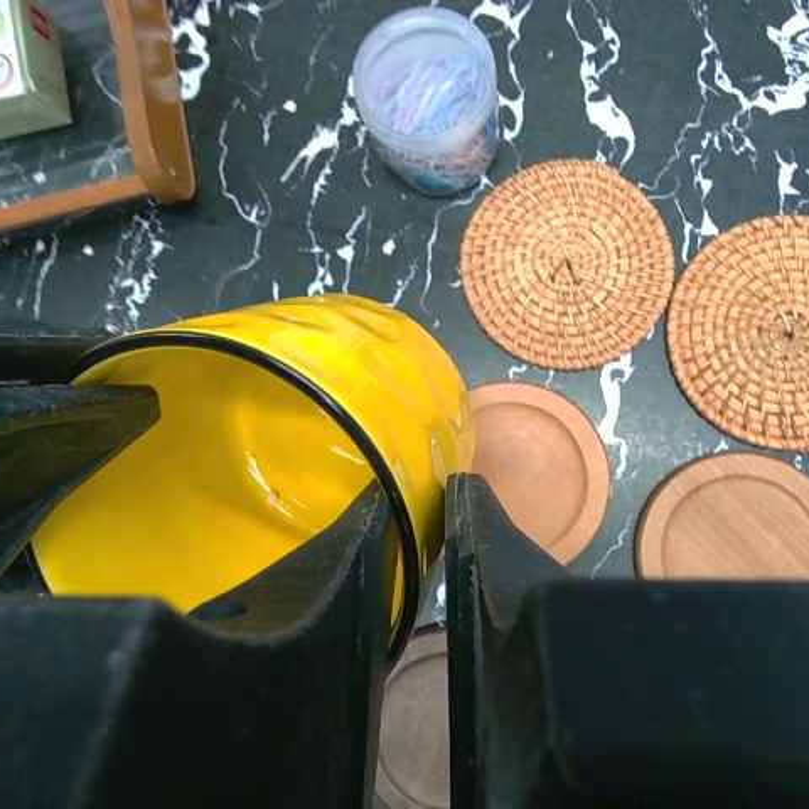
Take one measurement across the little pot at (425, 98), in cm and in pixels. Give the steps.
Real size ≈ 5.9 cm
Edge pixels: (357, 107), (498, 96)
Apparent size = √((498 − 357)² + (107 − 96)²) = 141 px
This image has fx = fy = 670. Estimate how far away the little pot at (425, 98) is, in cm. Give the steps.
Depth = focal length × real size / apparent size = 670 × 5.9 / 141 = 28.0 cm
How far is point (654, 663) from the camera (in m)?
0.03
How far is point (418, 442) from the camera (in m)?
0.14
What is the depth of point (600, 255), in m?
0.30
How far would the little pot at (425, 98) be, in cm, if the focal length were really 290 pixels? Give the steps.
Depth = focal length × real size / apparent size = 290 × 5.9 / 141 = 12.1 cm
